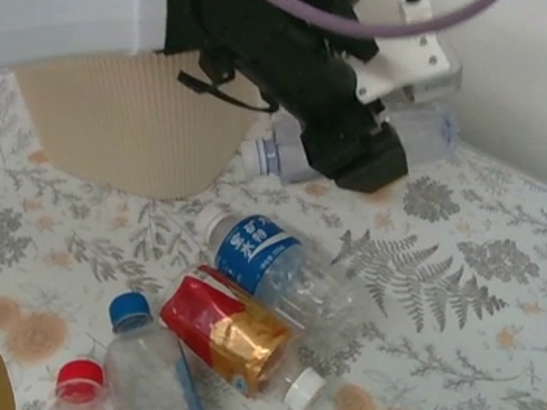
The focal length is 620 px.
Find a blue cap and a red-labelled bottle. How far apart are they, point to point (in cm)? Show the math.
Blue cap: at (128, 306), depth: about 46.7 cm
Red-labelled bottle: at (239, 337), depth: about 43.6 cm
Offset in the image plane: about 8.7 cm
Depth offset = 46.7 - 43.6 = 3.1 cm
Distance = sqrt(offset in the image plane^2 + depth offset^2) = sqrt(8.7^2 + 3.1^2) = 9.2 cm
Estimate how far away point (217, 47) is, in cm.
36.2
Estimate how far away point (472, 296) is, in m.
0.540
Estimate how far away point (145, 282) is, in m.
0.532
